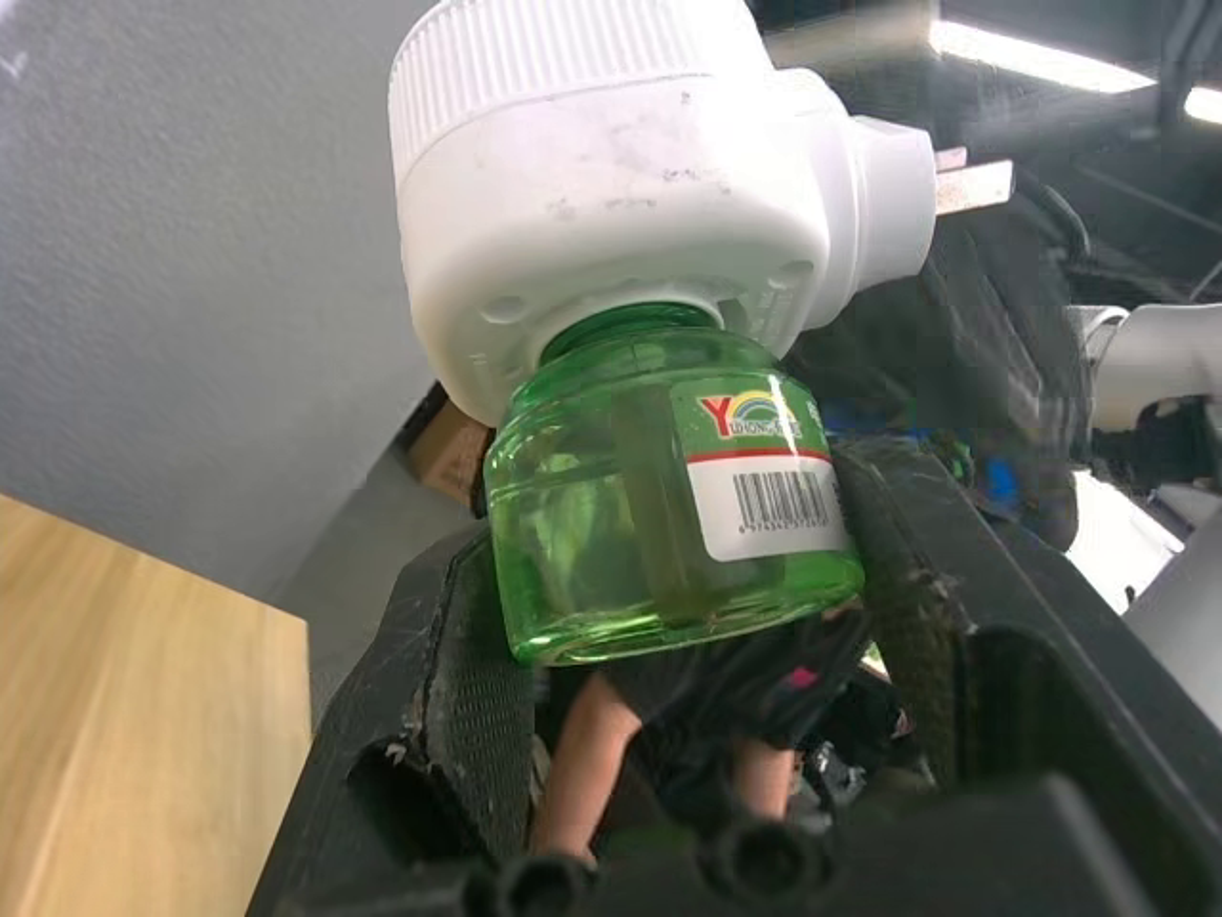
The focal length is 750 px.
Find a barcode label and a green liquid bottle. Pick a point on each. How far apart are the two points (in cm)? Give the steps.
Barcode label: at (760, 505), depth ≈ 7.8 cm
Green liquid bottle: at (663, 501), depth ≈ 7.7 cm
Gap in the image plane ≈ 1.0 cm
Depth gap = 7.8 − 7.7 = 0.1 cm
Straight-line distance = √(gap in the image plane² + depth gap²) = √(1.0² + 0.1²) = 1.0 cm
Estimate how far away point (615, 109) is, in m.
0.080
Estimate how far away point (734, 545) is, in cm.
7.5
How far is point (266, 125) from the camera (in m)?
0.525
